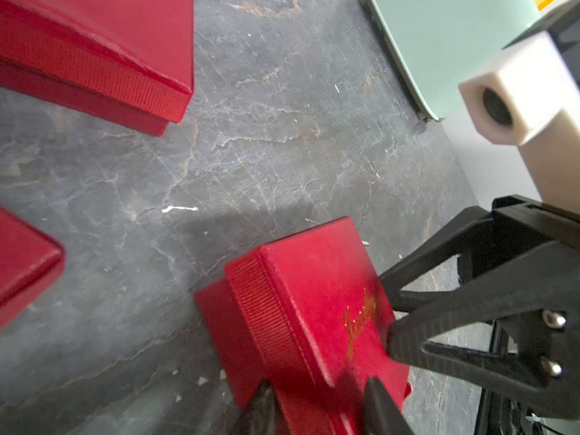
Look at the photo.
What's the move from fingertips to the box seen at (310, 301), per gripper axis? 0.3 cm to the left, 2.5 cm up and 1.0 cm forward
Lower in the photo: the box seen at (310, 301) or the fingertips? the fingertips
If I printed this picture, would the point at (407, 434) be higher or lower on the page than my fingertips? lower
